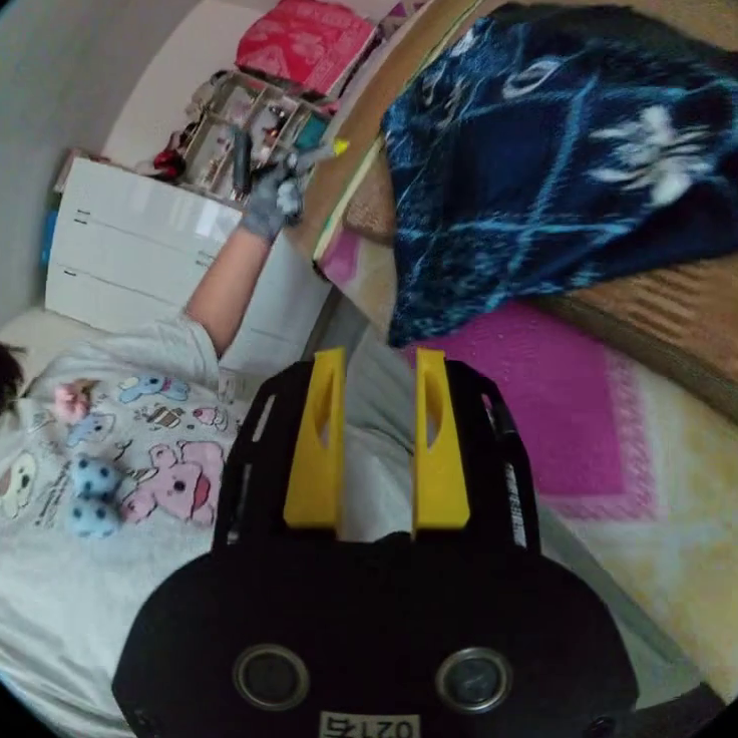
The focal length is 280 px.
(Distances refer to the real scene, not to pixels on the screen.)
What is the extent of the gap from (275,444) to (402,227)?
29.5 cm

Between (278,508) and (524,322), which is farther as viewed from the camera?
(524,322)

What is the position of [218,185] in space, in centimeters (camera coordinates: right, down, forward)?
(-137.4, -161.4, 198.6)

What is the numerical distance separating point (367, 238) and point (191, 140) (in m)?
2.67

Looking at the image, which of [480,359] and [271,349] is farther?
[271,349]

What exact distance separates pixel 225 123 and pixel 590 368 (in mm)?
3041

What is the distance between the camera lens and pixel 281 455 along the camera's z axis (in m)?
0.07

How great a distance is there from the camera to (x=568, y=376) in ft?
0.47

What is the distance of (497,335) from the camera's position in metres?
0.19

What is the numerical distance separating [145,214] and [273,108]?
142.2cm

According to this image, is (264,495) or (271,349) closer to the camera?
(264,495)

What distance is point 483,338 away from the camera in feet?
0.66

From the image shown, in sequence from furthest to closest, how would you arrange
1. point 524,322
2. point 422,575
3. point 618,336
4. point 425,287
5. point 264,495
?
point 425,287, point 524,322, point 618,336, point 264,495, point 422,575

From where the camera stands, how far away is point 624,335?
111mm

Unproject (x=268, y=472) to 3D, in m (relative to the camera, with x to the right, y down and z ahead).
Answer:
(-0.027, 0.028, 0.071)

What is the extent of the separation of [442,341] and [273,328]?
2.37m

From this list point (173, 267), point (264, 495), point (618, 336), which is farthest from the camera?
point (173, 267)

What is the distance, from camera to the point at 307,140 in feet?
6.60

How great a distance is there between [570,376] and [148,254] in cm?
256.7

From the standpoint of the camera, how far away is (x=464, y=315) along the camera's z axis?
201 millimetres

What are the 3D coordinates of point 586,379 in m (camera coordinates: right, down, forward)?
(0.125, 0.008, 0.134)

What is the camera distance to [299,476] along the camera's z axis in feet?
0.23

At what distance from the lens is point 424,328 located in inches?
9.38
